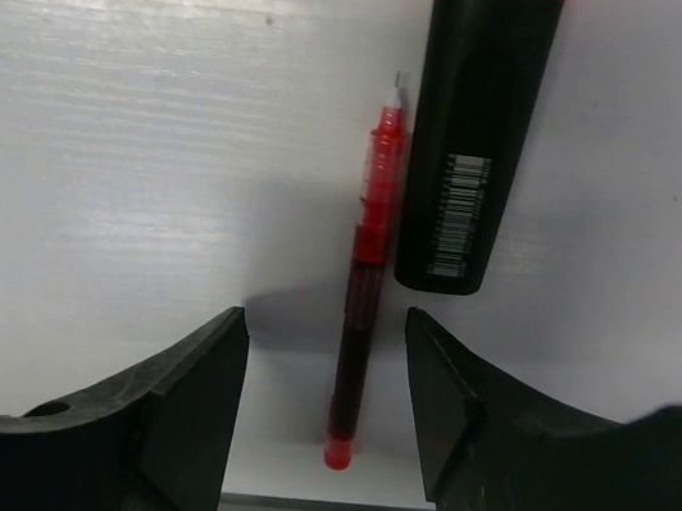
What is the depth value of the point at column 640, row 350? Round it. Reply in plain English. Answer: 0.15 metres, roughly.
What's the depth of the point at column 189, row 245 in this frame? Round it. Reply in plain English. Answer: The depth is 0.14 metres.
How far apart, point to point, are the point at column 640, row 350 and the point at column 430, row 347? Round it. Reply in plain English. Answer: Roughly 0.08 metres in a straight line.
